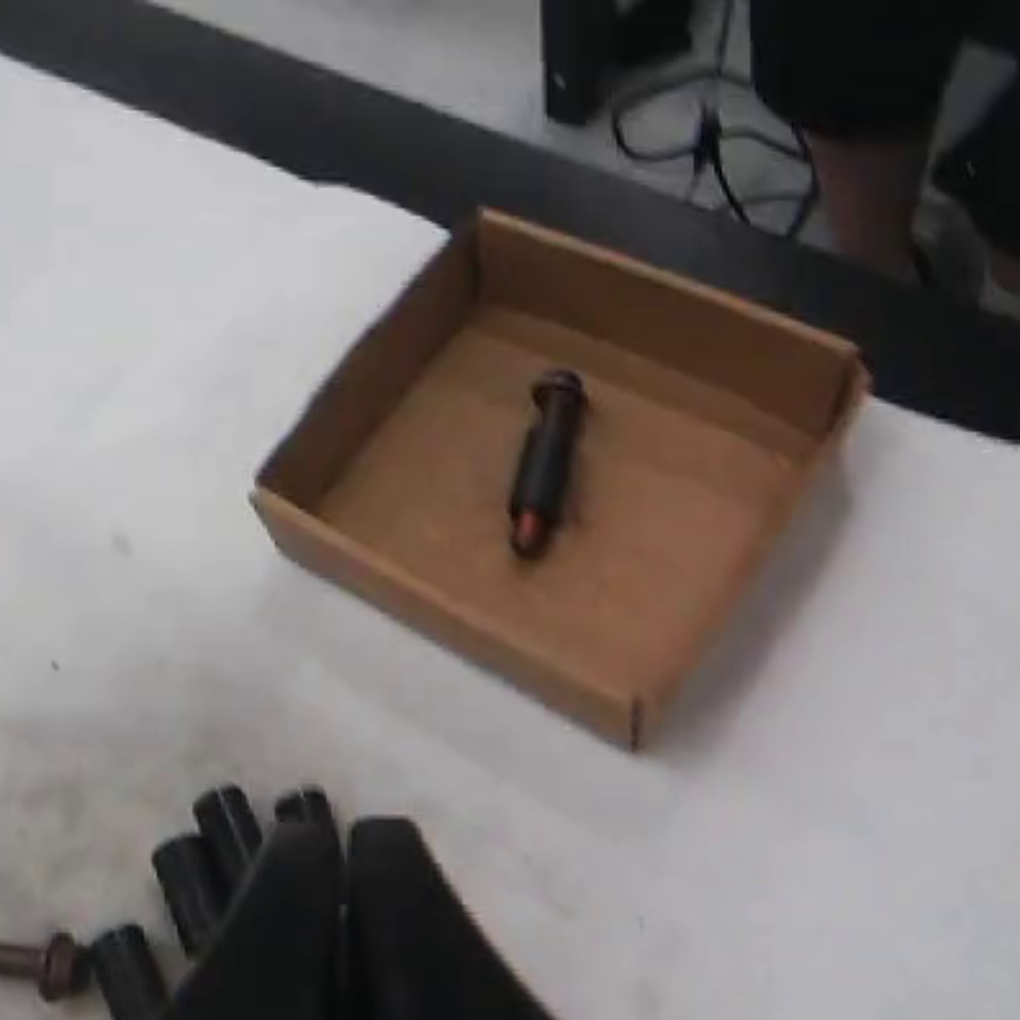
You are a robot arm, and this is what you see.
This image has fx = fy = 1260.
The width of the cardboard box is 15.5 centimetres.
